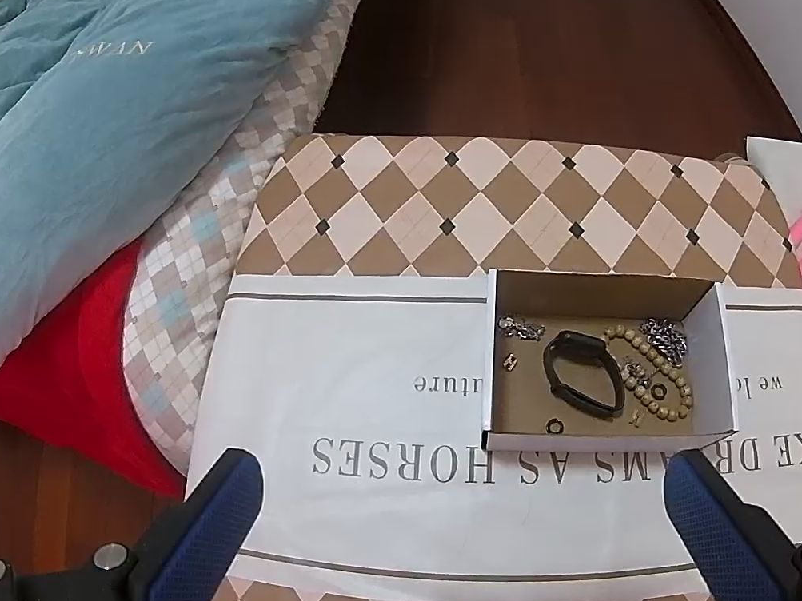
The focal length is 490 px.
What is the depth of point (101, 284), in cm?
36.5
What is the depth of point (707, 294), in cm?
35.5
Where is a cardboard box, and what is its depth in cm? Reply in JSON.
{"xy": [583, 302], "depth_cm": 38.5}
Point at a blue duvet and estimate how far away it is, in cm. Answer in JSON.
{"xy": [67, 114], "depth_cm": 32.0}
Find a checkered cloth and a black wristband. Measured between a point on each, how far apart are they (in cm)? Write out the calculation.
Checkered cloth: at (192, 244), depth ≈ 42.3 cm
Black wristband: at (574, 345), depth ≈ 37.0 cm
Difference in the image plane ≈ 35.9 cm
Depth difference = 42.3 − 37.0 = 5.3 cm
Distance = √(difference in the image plane² + depth difference²) = √(35.9² + 5.3²) = 36.3 cm
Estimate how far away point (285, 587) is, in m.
0.32
